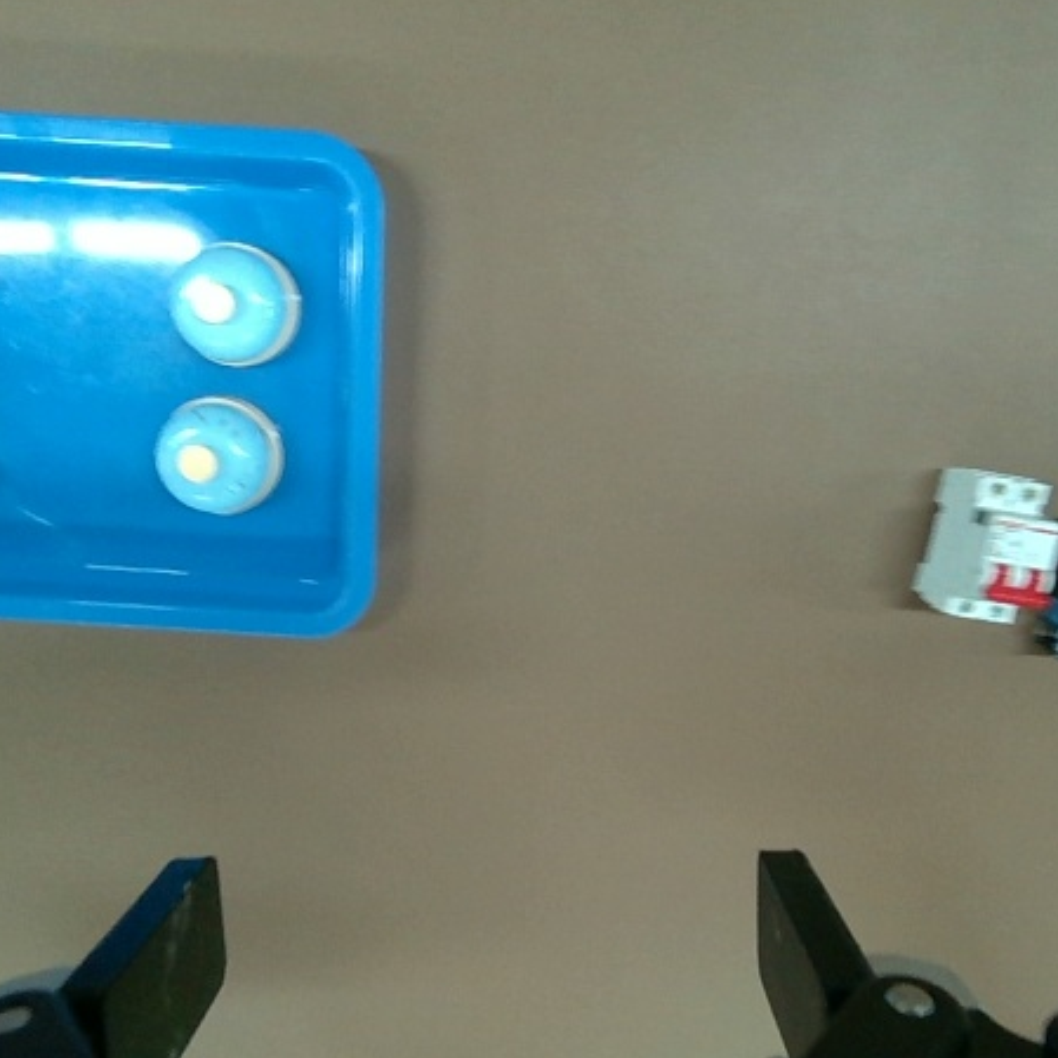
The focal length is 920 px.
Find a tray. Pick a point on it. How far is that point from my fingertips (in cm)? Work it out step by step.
Where the fingertips would meet: pixel (489, 870), depth ≈ 16.4 cm
Tray: pixel (76, 561), depth ≈ 52.2 cm
Ahead = object depth - fingertip depth = 52.2 - 16.4 = 35.8 cm
Right of the fingertips ≈ -26.2 cm
Down from the fingertips ≈ -4.6 cm
Total distance = √(ahead² + right² + down²) = √(35.8² + (-26.2)² + (-4.6)²) = 44.6 cm
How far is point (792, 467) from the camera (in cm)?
50.9
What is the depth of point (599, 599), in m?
0.527
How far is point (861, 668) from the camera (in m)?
0.534
